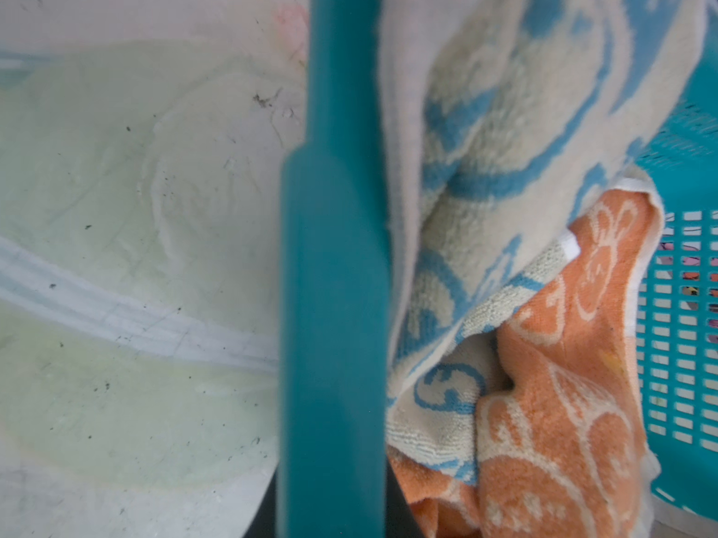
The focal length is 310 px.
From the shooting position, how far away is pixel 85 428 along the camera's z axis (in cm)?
12.2

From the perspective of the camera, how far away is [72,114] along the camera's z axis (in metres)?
0.11

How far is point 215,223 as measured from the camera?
0.14 meters

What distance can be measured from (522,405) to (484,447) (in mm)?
23

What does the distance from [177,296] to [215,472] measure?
0.272ft

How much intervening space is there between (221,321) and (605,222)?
0.20 m

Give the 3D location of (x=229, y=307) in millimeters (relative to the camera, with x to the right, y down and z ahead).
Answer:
(-64, 18, 147)

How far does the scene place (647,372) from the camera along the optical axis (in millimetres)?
274

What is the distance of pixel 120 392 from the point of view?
12.7 centimetres

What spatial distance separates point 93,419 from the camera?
0.404ft

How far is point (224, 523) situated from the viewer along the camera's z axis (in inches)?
5.98

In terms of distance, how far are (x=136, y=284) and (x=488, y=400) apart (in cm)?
16.2

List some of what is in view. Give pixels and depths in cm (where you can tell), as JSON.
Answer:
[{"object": "cream-and-blue towel", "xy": [501, 137]}, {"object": "orange towel", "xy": [573, 377], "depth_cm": 14.9}]

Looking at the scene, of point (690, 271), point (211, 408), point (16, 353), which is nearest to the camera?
point (16, 353)

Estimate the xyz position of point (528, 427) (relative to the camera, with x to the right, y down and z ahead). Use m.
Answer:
(0.069, 0.061, 0.135)

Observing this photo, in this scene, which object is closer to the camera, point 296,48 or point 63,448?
point 63,448

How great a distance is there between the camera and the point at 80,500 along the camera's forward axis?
0.12 meters

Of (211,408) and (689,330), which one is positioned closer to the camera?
(211,408)
